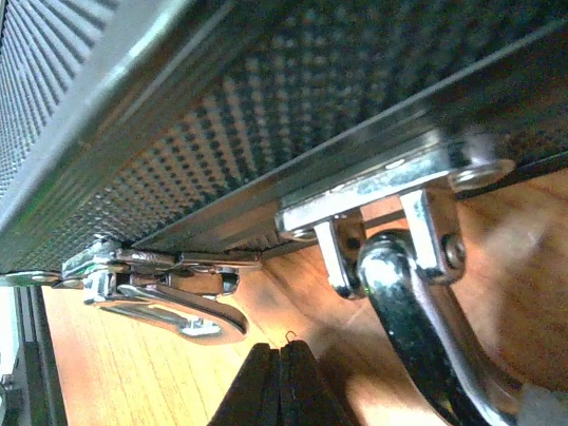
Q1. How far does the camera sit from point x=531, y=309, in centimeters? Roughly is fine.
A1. 8

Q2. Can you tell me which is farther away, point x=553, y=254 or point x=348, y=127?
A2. point x=553, y=254

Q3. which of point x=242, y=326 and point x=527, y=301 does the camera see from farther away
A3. point x=242, y=326

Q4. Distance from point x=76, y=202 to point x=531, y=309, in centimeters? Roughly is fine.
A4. 8

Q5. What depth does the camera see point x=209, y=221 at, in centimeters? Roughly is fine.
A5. 8

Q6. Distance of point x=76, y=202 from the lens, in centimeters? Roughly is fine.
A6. 6

